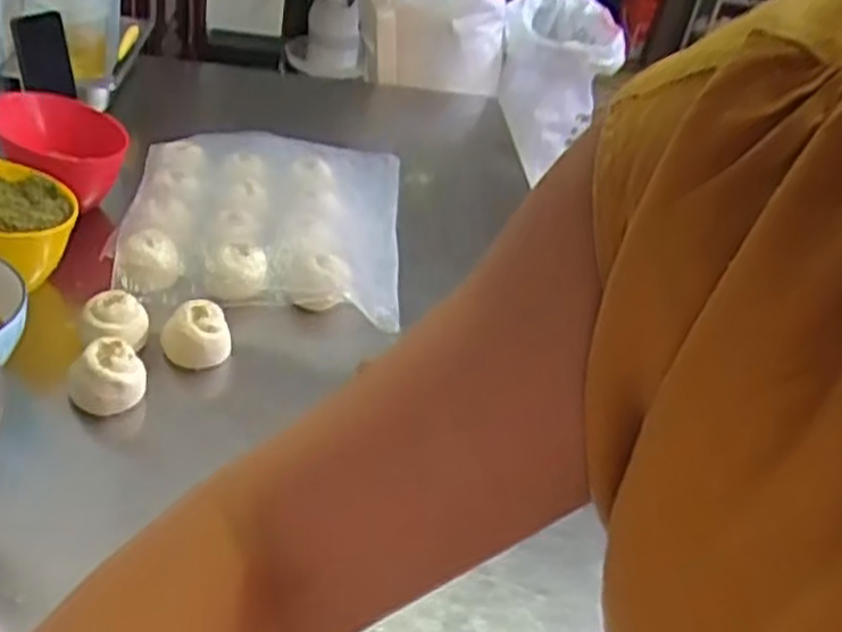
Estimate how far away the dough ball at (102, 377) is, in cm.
80.7
